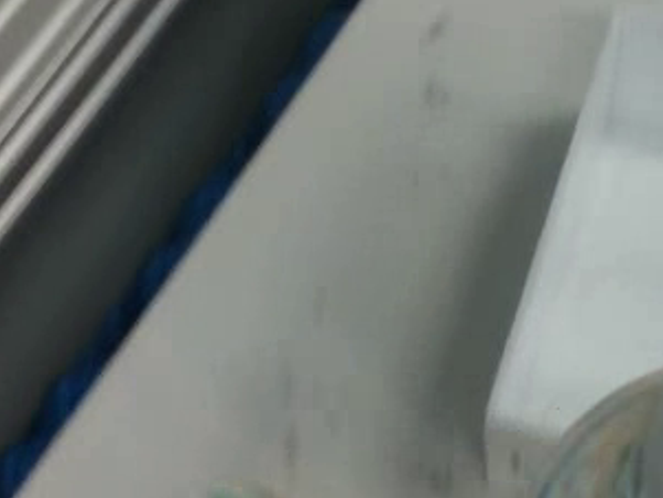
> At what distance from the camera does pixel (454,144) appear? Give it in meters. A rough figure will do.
Depth: 0.62 m.
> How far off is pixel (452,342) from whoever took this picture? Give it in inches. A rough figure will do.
I'd say 22 in.
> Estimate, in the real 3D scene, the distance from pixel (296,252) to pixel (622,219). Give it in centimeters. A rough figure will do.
approx 15 cm
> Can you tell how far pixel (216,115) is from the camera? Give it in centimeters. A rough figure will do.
80 cm from the camera.
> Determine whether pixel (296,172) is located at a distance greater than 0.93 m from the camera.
No.
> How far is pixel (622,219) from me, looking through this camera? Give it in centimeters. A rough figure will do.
About 59 cm from the camera.
